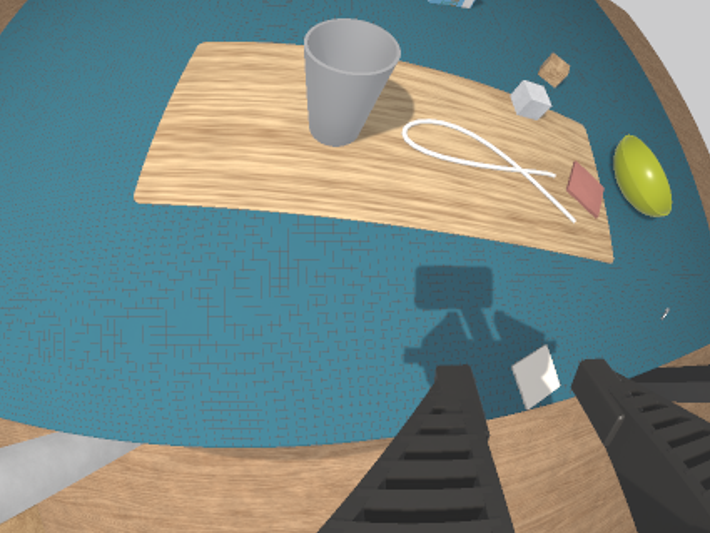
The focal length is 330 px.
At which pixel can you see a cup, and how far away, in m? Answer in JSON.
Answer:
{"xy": [344, 91], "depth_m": 0.239}

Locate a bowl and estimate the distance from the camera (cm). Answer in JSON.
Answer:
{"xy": [644, 177], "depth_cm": 41.9}

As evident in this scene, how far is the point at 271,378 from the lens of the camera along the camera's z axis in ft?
0.884

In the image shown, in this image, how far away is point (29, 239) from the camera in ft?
0.831

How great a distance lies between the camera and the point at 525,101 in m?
0.373

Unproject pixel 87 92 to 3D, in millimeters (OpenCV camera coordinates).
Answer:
(-361, -235, 306)

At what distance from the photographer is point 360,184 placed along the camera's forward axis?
325 mm

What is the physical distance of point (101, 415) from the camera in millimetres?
231

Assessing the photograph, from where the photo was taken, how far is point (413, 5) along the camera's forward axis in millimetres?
433

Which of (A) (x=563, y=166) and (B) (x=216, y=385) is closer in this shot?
(B) (x=216, y=385)

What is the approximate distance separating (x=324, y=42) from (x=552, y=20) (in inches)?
25.89

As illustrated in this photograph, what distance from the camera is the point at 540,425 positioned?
44.65 inches

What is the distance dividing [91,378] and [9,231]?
0.732 feet

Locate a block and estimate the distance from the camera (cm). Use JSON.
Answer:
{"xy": [530, 101], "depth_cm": 36.4}

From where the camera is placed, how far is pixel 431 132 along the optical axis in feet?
1.176

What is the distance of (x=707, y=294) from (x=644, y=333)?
32.4 cm

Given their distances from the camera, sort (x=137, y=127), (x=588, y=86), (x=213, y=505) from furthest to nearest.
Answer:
1. (x=213, y=505)
2. (x=588, y=86)
3. (x=137, y=127)

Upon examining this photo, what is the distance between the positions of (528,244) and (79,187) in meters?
0.511

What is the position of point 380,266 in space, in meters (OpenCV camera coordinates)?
(0.023, 0.000, 0.310)

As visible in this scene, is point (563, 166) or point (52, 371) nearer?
point (52, 371)

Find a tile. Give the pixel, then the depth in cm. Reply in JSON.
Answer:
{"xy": [535, 376], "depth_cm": 30.4}
